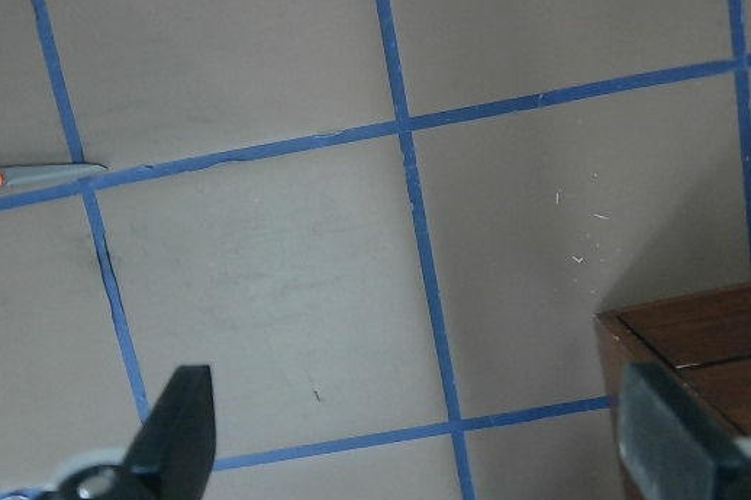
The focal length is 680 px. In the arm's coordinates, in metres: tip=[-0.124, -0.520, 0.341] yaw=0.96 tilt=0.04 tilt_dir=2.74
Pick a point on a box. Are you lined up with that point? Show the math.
Box: at (734, 351)
Spot straight below the gripper: (399, 180)
Error right in the picture ≈ 0.194 m
Error up in the picture ≈ -0.089 m
Picture right, in the arm's axes = (cos(yaw), sin(yaw)) = (cos(0.96), sin(0.96)) = (0.574, 0.819)
Picture up, in the arm's axes = (-sin(yaw), cos(yaw)) = (-0.819, 0.574)
Move = error right * picture right + error up * picture up = 0.194 * (0.574, 0.819) + (-0.089) * (-0.819, 0.574) = (0.184, 0.108) m
New position = tip + move = (-0.124, -0.520) + (0.184, 0.108) = (0.060, -0.412) m
Distance to move = sqrt(0.184^2 + 0.108^2) = 0.213 m
Lined up (within 0.02 m)? 0.213 >= 0.02, so no
